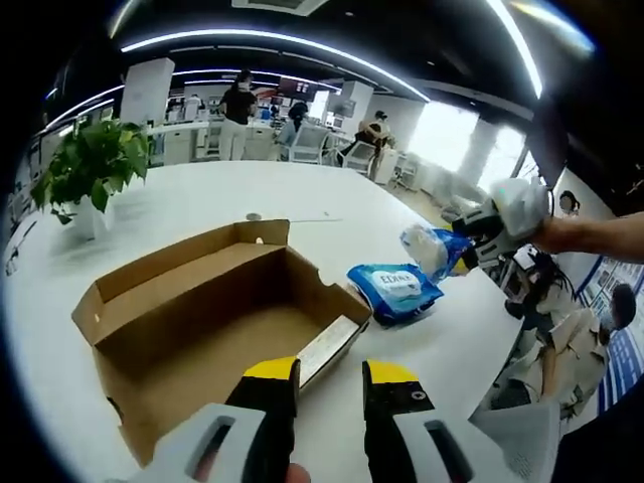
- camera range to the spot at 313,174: 90.2 cm
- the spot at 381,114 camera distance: 261.0 cm
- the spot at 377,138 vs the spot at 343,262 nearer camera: The spot at 343,262
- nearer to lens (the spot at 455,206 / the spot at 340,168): The spot at 340,168
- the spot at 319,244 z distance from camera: 48.3 cm
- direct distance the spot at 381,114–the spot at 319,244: 317.5 cm
